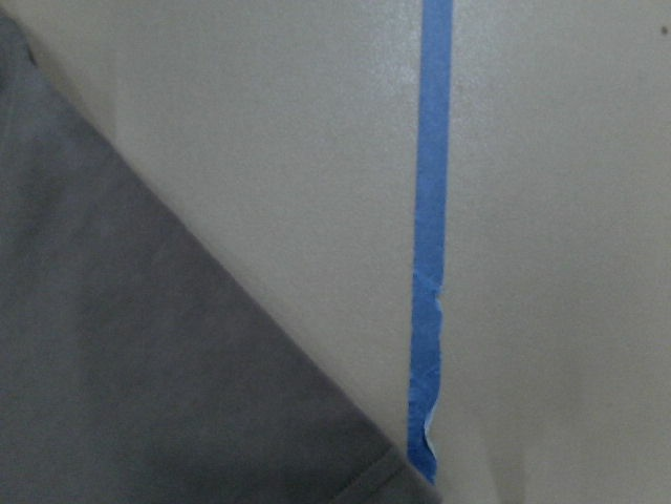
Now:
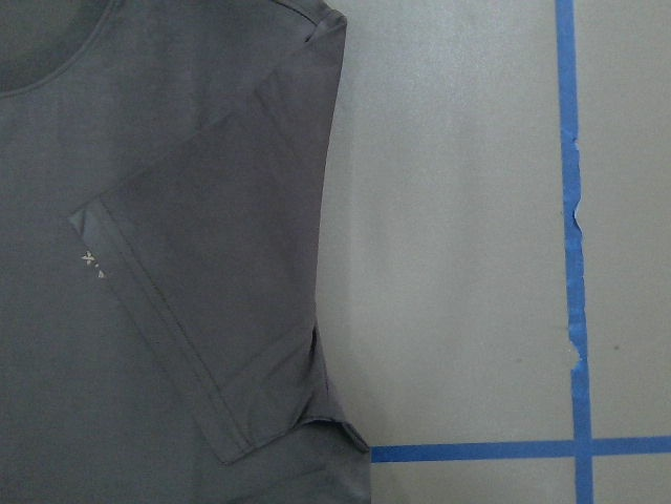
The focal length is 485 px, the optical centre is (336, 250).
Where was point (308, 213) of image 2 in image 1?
out of view
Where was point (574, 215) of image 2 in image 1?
[423, 428]
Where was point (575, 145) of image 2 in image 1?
[435, 302]
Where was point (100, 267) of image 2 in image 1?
out of view
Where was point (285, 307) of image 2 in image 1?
out of view
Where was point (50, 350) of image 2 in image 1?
out of view
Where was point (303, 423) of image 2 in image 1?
out of view
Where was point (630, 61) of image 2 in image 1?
[541, 167]
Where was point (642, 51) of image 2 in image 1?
[562, 153]
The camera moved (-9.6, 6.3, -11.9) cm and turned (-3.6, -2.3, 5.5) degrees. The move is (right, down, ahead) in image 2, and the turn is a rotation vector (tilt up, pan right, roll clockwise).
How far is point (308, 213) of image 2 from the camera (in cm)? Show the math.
Match in image 1: out of view, so can't triangulate
Depth ≈ 28.2 cm
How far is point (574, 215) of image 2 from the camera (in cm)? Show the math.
Match in image 1: (423, 428)
Lens distortion: small
With the camera's turn undone = (423, 428) rotated by (3.6, 2.3, -5.5) degrees = (456, 386)
Disparity in y = 386 − 215 = 171 px
Pixels from centre = 386 − 250 = 136 px
Depth = (focal length × move down − pixels from centre × move ahead) ÷ disparity = (485 × 6.3 − 136 × (-11.9)) ÷ 171 = (3055.5 − (-1618.4)) ÷ 171 = 4673.9 ÷ 171 = 27.3 cm
